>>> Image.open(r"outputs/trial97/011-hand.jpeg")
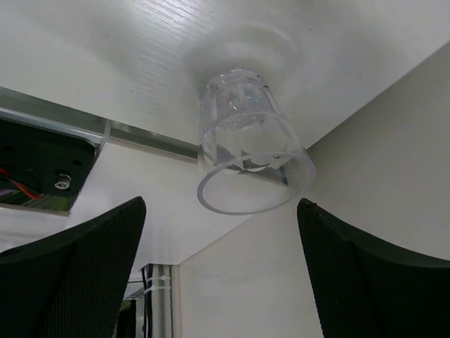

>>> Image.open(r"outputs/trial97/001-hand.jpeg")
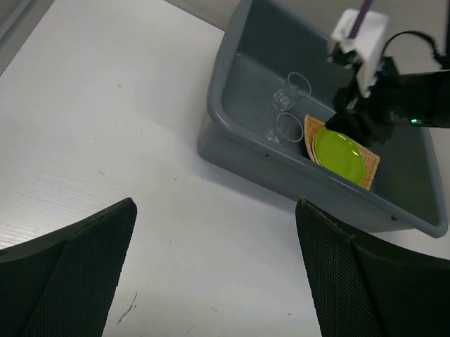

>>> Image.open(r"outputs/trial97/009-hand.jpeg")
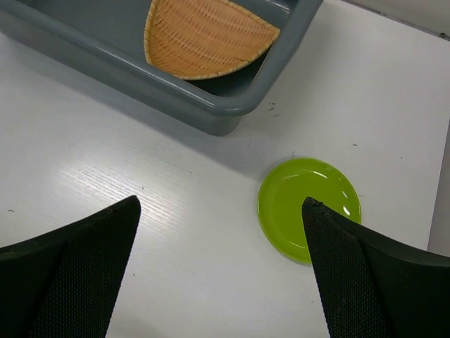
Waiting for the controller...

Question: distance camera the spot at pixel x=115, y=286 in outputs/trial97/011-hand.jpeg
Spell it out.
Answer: Eleven centimetres.

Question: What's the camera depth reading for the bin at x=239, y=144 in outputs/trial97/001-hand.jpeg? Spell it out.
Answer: Forty centimetres.

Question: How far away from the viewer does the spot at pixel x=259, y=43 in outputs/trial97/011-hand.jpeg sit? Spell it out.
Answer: Fifteen centimetres.

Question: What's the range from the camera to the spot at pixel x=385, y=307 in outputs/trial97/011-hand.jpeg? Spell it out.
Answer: Six centimetres.

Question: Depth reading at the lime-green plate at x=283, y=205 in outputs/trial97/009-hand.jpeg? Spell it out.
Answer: Forty centimetres.

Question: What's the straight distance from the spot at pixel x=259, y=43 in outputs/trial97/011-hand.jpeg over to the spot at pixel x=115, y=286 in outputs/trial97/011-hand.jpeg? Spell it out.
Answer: Fourteen centimetres.

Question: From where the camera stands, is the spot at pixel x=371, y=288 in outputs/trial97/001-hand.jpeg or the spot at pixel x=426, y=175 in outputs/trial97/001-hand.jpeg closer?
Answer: The spot at pixel x=371, y=288 in outputs/trial97/001-hand.jpeg.

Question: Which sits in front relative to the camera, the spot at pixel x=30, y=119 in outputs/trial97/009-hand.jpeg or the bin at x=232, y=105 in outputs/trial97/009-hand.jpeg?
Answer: The bin at x=232, y=105 in outputs/trial97/009-hand.jpeg.

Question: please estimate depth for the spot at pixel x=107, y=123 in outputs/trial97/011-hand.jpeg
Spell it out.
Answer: Nineteen centimetres.

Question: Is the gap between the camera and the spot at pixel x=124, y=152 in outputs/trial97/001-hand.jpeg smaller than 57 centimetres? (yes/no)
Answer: Yes.

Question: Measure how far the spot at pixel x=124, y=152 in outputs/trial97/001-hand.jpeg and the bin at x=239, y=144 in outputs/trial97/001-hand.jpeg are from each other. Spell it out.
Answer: Eighteen centimetres.

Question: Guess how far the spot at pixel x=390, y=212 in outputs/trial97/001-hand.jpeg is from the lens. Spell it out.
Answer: Forty-five centimetres.

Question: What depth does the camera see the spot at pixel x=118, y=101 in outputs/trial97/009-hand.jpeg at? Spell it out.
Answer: Forty-four centimetres.

